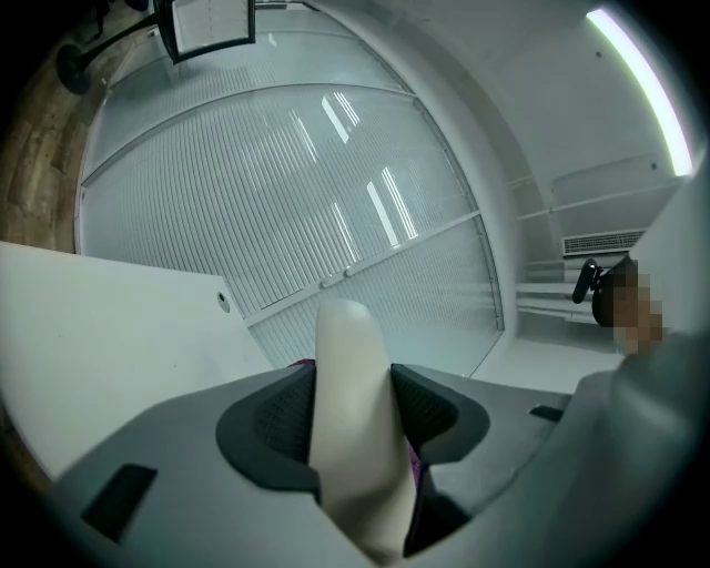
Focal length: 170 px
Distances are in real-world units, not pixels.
direct distance the point at (230, 341)–the point at (492, 166): 2418 mm
farther of the point at (372, 156) and the point at (273, 312): the point at (372, 156)
distance between the point at (477, 362) and the point at (419, 306): 849 mm
sensor-to-point at (419, 306) distance: 846 mm
the point at (266, 148) depth value: 552 mm
camera proximity the point at (477, 362) vs the point at (230, 341): the point at (230, 341)
estimated depth of the point at (492, 166): 1259 mm
d(the point at (372, 156), the point at (273, 312)): 868 mm
